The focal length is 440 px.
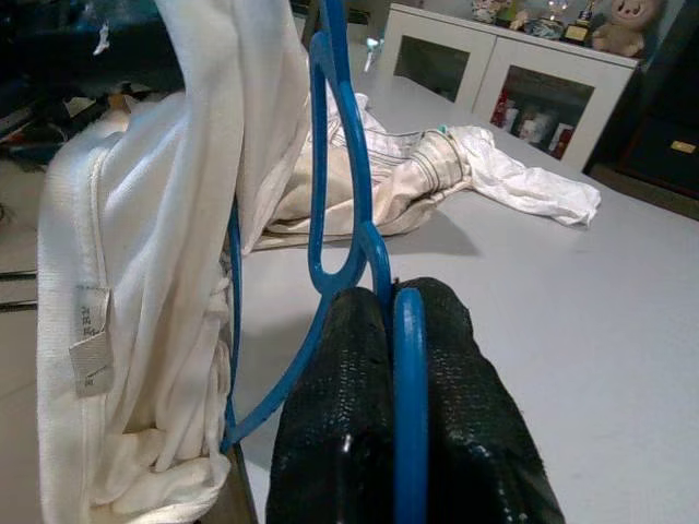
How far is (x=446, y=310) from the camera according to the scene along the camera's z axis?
78mm

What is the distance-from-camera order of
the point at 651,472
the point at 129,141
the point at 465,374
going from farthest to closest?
the point at 651,472 → the point at 129,141 → the point at 465,374

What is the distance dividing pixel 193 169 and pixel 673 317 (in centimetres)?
50.3

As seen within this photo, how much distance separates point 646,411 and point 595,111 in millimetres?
1192

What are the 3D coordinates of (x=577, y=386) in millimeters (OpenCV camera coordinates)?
(171, 98, 330)

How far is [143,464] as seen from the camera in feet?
0.619

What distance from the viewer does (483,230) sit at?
21.30 inches

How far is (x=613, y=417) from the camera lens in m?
0.310

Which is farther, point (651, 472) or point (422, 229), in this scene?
point (422, 229)

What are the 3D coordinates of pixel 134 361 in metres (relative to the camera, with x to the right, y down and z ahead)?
(-0.080, 0.040, 0.167)

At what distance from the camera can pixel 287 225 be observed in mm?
400

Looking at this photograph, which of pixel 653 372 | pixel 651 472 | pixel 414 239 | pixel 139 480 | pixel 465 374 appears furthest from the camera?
pixel 414 239

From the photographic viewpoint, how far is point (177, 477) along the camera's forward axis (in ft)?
0.642

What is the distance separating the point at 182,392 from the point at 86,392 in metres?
0.037

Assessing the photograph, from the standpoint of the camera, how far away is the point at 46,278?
14.9 centimetres

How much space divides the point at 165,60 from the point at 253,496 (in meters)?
0.193

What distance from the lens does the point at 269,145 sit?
0.178 metres

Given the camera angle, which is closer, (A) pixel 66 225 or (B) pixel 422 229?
(A) pixel 66 225

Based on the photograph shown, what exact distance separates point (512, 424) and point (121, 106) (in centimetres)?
15.4

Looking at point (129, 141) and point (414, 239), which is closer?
point (129, 141)

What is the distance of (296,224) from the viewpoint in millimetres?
404

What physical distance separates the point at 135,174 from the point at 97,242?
2.6cm

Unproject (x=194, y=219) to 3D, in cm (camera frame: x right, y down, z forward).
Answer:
(-5.4, -1.3, 15.5)
